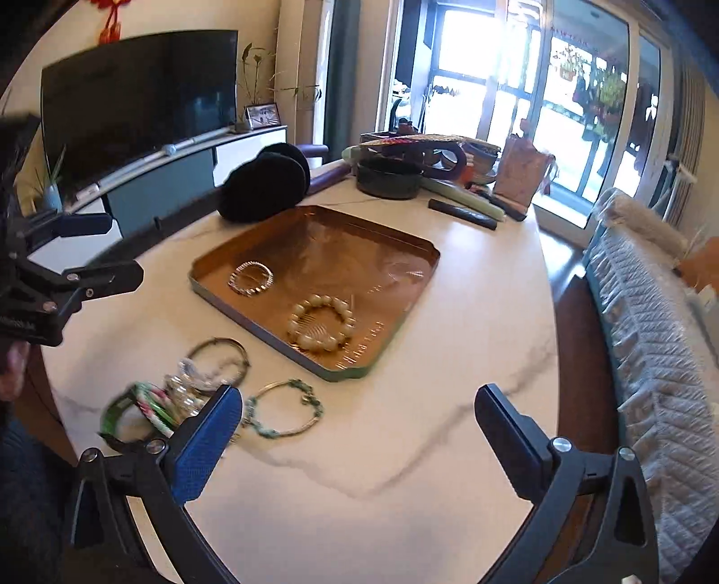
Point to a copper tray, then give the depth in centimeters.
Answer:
(405, 252), 38.9 centimeters

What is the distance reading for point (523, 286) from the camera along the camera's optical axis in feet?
1.197

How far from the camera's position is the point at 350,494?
16.1 cm

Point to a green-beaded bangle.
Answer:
(284, 409)

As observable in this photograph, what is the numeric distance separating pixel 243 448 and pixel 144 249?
53.78 inches

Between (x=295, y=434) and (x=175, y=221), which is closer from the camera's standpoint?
(x=295, y=434)

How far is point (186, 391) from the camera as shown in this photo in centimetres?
19.0

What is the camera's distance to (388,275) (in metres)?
0.347

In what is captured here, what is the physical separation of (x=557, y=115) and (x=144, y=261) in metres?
2.818

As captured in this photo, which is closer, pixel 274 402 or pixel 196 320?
pixel 274 402

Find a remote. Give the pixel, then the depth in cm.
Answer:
[463,214], 51.2 cm

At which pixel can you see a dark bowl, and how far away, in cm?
[389,178], 51.6 cm

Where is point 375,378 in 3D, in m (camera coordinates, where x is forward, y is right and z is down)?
(0.237, 0.015, 0.064)

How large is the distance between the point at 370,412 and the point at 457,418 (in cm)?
7.5

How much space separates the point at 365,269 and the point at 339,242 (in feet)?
0.235

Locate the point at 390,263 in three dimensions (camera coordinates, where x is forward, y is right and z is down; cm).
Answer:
(36.4, 4.4, -5.6)

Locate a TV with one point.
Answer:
(135, 99)

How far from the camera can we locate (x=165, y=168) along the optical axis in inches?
35.13

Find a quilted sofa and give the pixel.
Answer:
(652, 324)

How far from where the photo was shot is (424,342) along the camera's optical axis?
27.2 centimetres

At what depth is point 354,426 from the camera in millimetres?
202

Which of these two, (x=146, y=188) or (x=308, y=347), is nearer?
(x=308, y=347)

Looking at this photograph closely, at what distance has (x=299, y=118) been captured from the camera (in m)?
1.531
